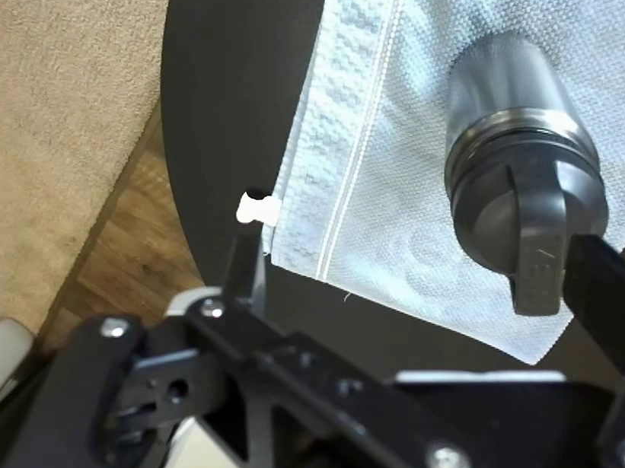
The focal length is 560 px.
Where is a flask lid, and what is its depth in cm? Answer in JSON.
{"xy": [534, 212], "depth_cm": 24.2}
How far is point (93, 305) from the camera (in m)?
1.94
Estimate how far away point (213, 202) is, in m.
0.63
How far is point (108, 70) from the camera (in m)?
1.47
